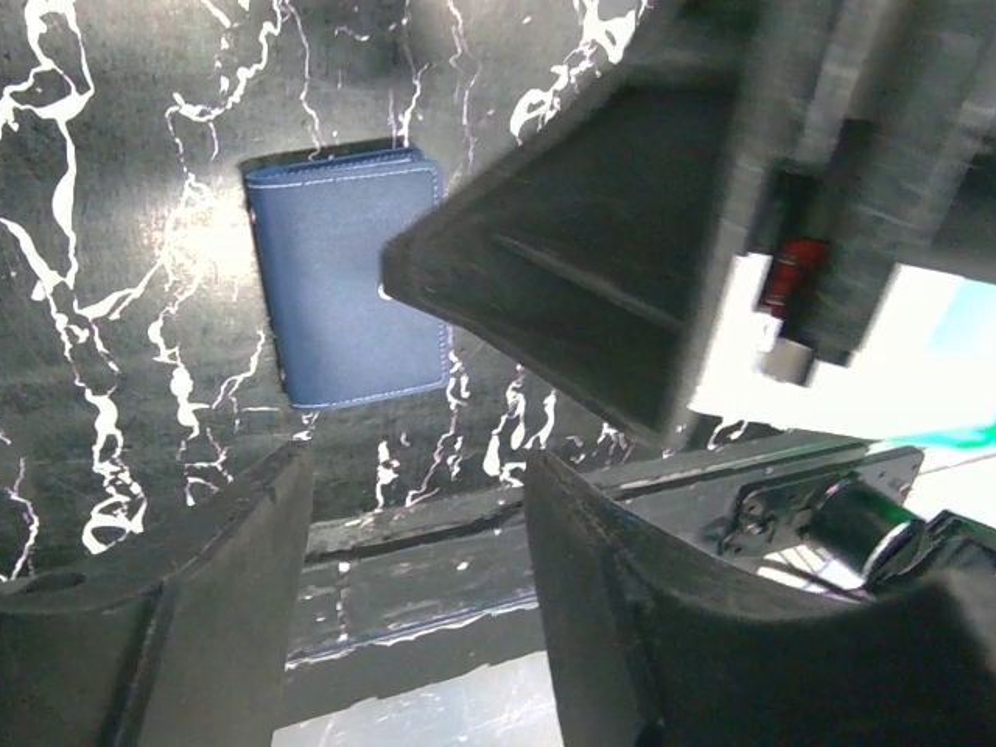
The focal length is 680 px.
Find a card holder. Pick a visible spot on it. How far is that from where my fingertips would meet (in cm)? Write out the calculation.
Where the fingertips would meet: at (414, 460), depth ≈ 14.9 cm
Card holder: at (361, 346), depth ≈ 30.3 cm
Forward = object depth − fingertip depth = 30.3 − 14.9 = 15.4 cm
Right of the fingertips ≈ -2.6 cm
Down from the fingertips ≈ -3.3 cm
Distance = √(forward² + right² + down²) = √(15.4² + (-2.6)² + (-3.3)²) = 16.0 cm
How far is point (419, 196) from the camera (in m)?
0.285
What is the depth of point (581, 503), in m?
0.108
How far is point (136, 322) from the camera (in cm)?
27.6
